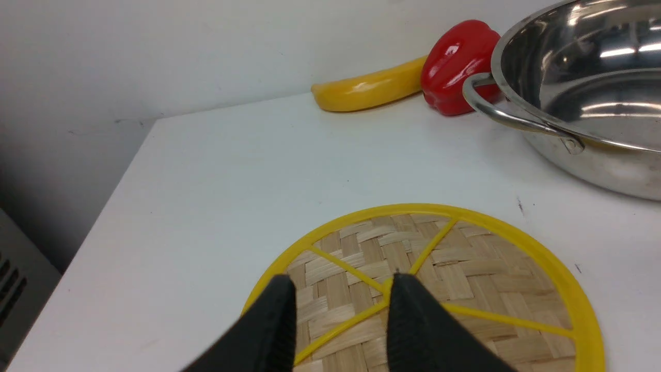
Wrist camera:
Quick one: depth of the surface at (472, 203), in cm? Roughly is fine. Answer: 37 cm
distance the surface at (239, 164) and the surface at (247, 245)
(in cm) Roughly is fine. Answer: 13 cm
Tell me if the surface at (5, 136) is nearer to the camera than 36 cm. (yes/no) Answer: no
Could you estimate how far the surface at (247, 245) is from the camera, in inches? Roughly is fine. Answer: 15 in
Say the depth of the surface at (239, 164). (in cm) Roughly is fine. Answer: 49 cm
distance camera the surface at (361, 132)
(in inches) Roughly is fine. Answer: 19 in
